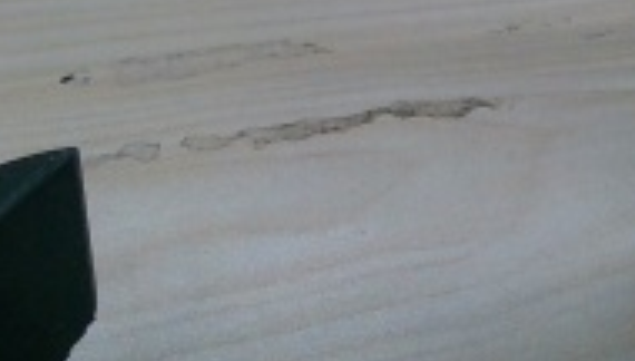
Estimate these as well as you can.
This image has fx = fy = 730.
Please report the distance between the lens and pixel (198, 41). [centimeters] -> It's roughly 17.2 cm from the lens.
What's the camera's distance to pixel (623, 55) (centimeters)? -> About 16.4 cm.
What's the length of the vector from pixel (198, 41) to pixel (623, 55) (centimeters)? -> About 10.1 cm.
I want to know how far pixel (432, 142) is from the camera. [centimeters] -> Maybe 15.1 cm.
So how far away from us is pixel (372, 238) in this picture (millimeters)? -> Close to 138 mm.
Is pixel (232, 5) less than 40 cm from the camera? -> Yes.
